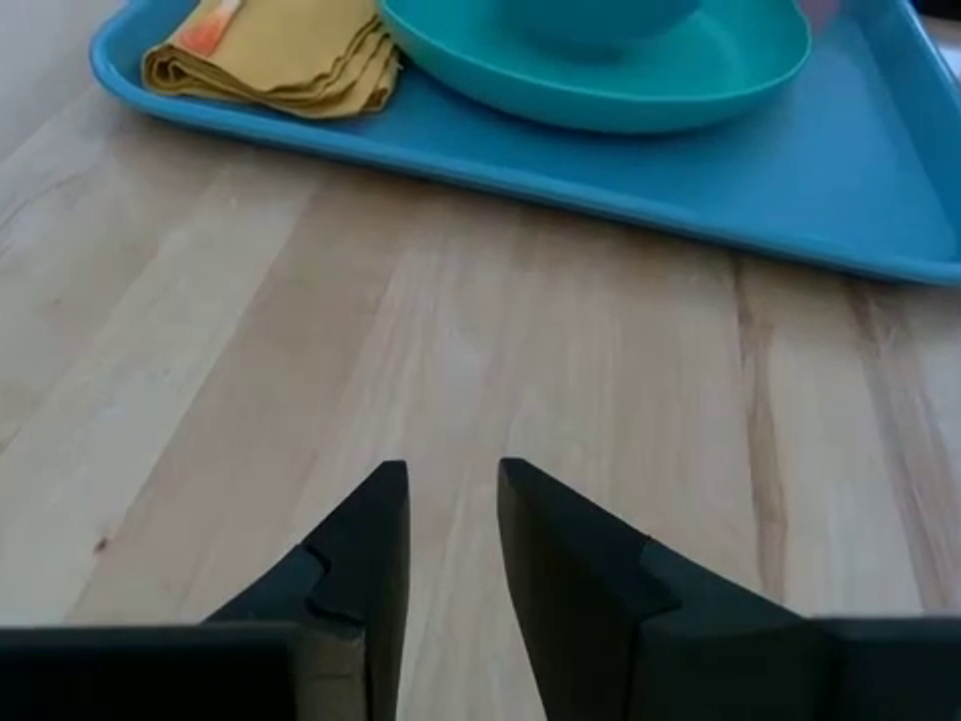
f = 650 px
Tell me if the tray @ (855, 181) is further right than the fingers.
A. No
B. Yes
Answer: B.
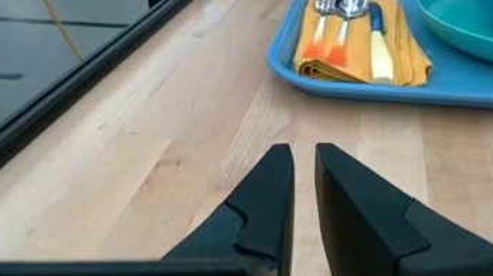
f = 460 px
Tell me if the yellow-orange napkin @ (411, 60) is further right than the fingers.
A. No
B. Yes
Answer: B.
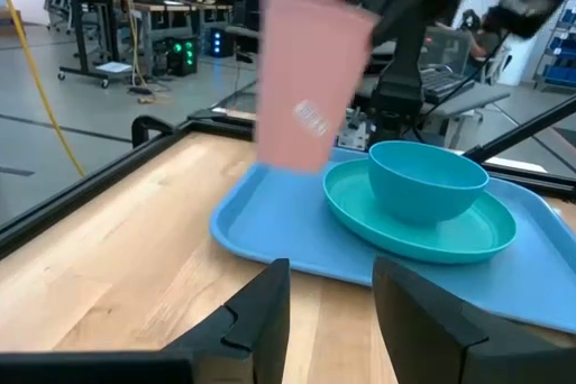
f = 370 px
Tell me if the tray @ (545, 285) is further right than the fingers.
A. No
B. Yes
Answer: B.
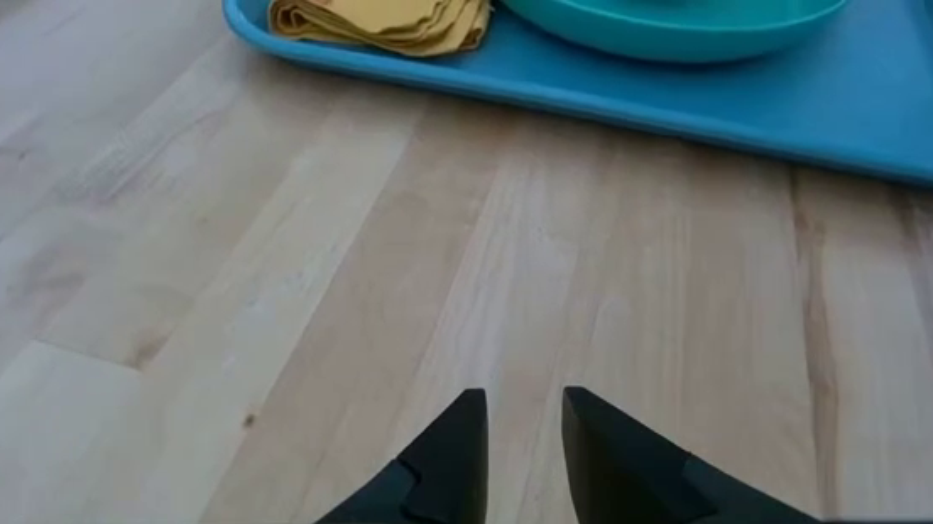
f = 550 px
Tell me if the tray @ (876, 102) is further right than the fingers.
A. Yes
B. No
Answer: A.
